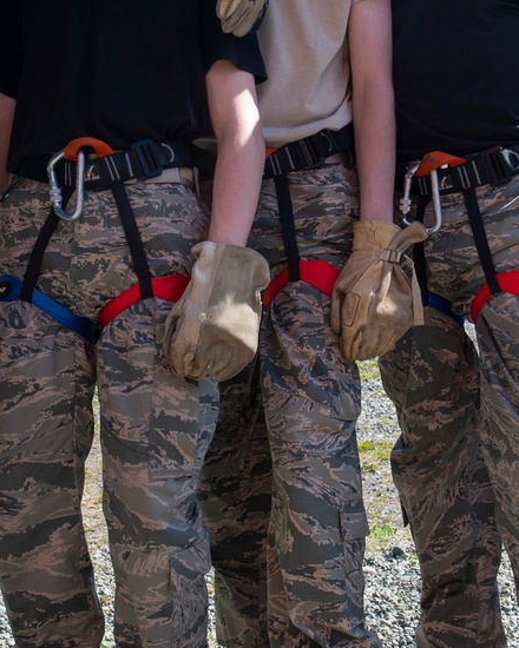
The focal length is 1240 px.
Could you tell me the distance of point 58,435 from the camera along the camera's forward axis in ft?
11.9

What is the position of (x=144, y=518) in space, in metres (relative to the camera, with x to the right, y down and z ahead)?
(-0.32, 0.53, 3.49)

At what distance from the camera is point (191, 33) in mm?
3657

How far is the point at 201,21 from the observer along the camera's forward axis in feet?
12.0

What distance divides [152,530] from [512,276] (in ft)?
4.31

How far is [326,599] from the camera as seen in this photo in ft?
11.7

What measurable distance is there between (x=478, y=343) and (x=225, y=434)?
87 centimetres

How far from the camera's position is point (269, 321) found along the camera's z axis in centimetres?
376

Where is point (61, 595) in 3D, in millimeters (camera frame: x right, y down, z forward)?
(-570, 778, 3676)

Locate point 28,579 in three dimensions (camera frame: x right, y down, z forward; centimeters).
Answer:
(-66, 73, 366)

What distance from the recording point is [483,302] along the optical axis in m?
3.82

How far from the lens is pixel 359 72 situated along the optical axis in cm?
376

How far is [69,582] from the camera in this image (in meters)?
3.67

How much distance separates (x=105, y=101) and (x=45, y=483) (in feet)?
3.66

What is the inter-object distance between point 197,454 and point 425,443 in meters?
0.85

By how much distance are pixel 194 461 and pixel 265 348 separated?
1.43 ft

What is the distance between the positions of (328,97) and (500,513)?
1.37 metres

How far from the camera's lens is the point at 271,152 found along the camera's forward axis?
3.82 m
